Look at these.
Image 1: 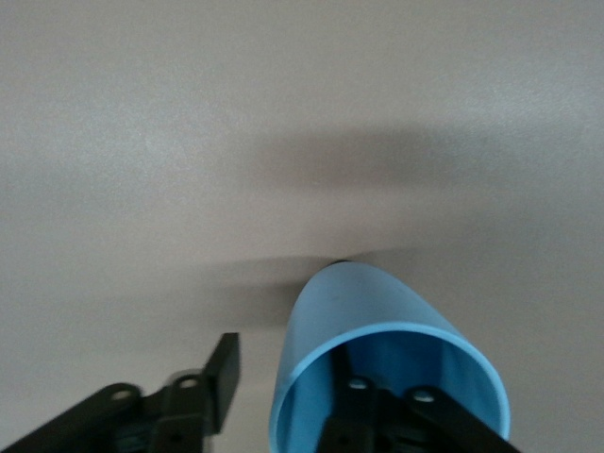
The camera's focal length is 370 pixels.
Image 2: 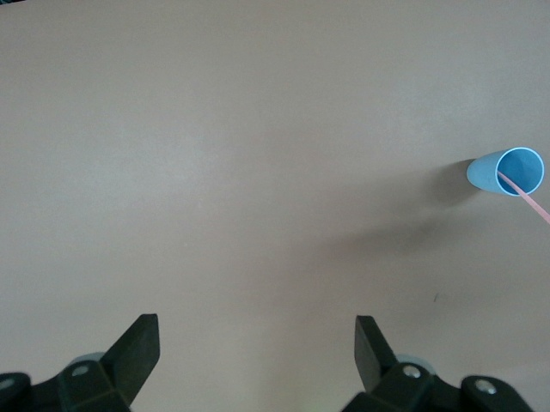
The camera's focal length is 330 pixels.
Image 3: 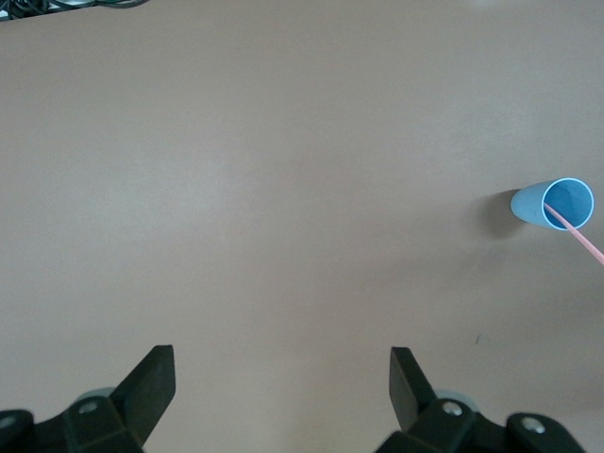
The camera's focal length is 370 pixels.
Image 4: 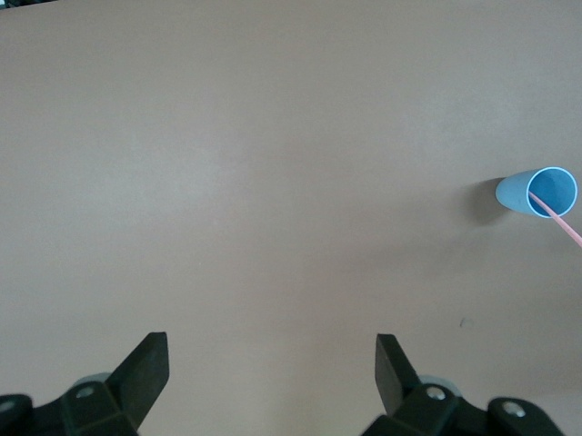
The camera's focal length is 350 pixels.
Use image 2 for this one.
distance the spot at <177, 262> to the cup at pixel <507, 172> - 0.627 m
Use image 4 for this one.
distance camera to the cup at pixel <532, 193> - 0.570 m
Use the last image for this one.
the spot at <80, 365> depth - 0.656 m
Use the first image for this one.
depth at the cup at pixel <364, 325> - 0.107 m
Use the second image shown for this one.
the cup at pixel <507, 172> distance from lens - 0.586 m
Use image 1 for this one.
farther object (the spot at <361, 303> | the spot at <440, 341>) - the spot at <440, 341>
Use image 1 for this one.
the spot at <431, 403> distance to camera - 0.106 m
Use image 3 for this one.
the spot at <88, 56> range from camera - 0.614 m
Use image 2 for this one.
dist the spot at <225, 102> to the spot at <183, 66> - 0.100 m
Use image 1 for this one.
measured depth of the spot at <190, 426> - 0.092 m
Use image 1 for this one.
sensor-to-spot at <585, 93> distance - 0.196 m
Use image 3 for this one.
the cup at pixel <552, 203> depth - 0.603 m
